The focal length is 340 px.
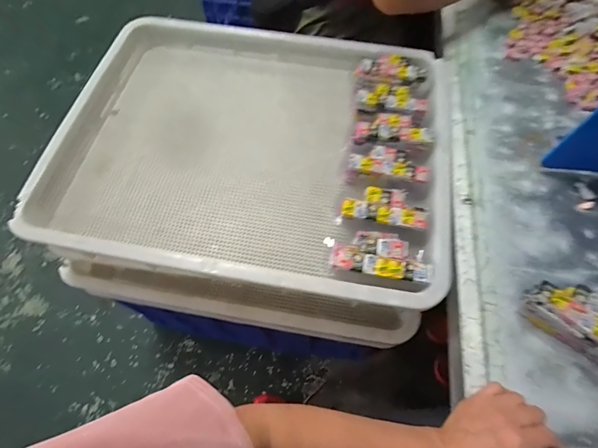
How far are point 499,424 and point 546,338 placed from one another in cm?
14.2

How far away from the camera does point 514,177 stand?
1.802 feet

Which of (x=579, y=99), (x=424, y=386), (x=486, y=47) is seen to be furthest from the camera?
(x=424, y=386)

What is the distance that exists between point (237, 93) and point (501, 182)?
0.512 m

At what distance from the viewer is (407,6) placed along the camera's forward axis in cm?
60.5

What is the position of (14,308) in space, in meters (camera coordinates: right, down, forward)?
(-0.950, 0.282, 1.156)

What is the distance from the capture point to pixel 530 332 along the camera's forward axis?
1.440 ft

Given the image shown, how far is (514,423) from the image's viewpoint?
0.356m

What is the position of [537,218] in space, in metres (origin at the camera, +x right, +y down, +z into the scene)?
(0.359, -0.009, 0.514)

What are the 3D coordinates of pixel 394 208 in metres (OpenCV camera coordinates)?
(0.137, -0.022, 0.490)

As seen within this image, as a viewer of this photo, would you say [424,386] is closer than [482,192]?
No

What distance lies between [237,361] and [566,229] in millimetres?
896

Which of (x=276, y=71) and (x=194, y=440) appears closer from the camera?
(x=194, y=440)

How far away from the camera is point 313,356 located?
1.041 metres

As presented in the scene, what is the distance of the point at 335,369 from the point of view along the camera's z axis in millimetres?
1008

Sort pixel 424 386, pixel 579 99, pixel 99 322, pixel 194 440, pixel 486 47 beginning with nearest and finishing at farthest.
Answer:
pixel 194 440 < pixel 579 99 < pixel 486 47 < pixel 424 386 < pixel 99 322

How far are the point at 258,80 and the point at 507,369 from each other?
647mm

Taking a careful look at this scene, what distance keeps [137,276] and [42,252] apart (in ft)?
2.829

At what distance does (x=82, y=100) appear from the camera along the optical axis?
0.608m

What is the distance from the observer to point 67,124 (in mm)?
578

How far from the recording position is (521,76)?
643mm

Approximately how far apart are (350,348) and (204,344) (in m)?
0.446

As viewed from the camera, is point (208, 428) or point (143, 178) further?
point (143, 178)
